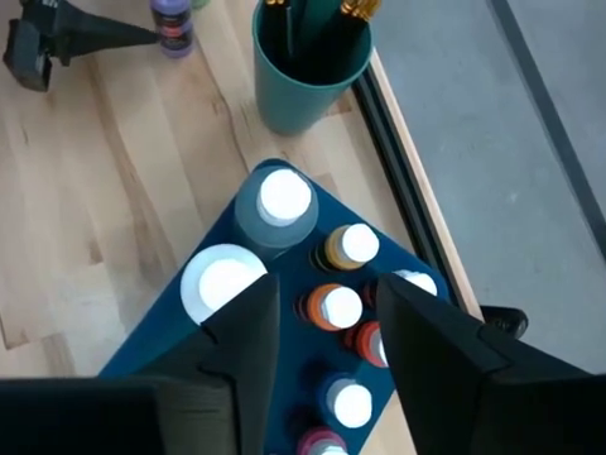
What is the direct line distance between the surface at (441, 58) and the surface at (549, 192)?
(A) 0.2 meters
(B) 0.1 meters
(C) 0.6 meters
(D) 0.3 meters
(C) 0.6 meters
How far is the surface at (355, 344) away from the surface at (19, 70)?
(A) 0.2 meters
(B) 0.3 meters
(B) 0.3 meters
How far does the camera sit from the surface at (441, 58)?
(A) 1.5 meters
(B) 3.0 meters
(A) 1.5 meters
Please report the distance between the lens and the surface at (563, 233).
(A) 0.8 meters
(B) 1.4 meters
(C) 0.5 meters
(B) 1.4 meters
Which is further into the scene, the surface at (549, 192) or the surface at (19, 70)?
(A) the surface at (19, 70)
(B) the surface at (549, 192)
(B) the surface at (549, 192)
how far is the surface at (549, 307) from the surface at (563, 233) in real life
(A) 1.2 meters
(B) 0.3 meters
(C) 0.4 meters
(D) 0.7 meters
(B) 0.3 meters
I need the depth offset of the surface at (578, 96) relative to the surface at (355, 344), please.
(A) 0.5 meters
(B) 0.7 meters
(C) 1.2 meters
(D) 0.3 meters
(C) 1.2 meters
